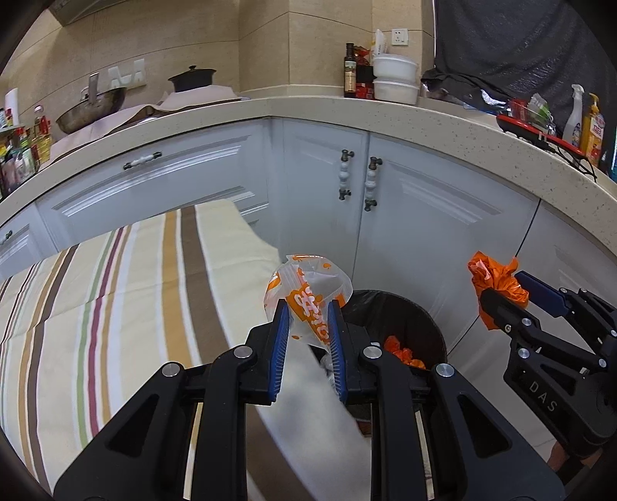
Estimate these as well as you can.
nearer to lens (the spot at pixel x=380, y=307 / the spot at pixel x=146, y=189): The spot at pixel x=380, y=307
the spot at pixel x=458, y=156 camera distance: 27.6 cm
the spot at pixel x=403, y=174 depth: 40.4 cm
est. distance the spot at pixel x=381, y=135 to the spot at pixel x=458, y=156: 17.3 cm
dist the spot at pixel x=146, y=189 to the spot at pixel x=403, y=174: 65.8 cm
which nearer the spot at pixel x=241, y=199 vs the spot at pixel x=200, y=225: The spot at pixel x=200, y=225
